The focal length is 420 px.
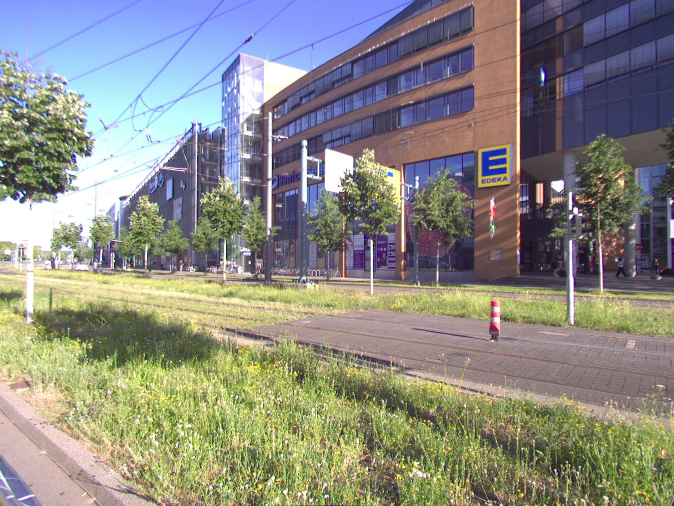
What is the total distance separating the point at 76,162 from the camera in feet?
30.8

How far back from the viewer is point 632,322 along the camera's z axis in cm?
1034

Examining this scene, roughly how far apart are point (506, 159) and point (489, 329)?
2511cm

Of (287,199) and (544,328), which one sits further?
(287,199)

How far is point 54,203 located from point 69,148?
122 centimetres

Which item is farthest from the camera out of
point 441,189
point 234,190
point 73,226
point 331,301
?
point 73,226

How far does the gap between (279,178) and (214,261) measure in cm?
2154

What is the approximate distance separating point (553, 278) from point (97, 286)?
32459 mm

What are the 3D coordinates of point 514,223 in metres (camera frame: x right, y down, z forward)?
(13.32, -2.16, 32.05)

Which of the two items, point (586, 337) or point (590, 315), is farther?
point (590, 315)

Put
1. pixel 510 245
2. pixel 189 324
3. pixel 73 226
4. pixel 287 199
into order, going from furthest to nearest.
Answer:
pixel 287 199
pixel 73 226
pixel 510 245
pixel 189 324

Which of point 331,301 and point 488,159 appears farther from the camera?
point 488,159

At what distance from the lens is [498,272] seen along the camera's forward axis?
32.7m

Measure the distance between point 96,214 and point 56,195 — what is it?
39.1 metres

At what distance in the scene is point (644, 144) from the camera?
30656 mm

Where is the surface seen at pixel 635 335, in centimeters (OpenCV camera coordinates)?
(682, 183, 982)

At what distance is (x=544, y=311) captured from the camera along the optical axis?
529 inches

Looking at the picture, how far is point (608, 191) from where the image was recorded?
2187 centimetres

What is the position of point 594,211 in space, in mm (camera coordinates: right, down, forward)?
(13827, -2158, 23018)

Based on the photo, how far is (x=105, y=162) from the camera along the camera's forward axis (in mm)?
17031

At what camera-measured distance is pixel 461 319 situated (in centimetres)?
1238

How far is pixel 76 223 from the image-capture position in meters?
48.3

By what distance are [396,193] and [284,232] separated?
123 feet
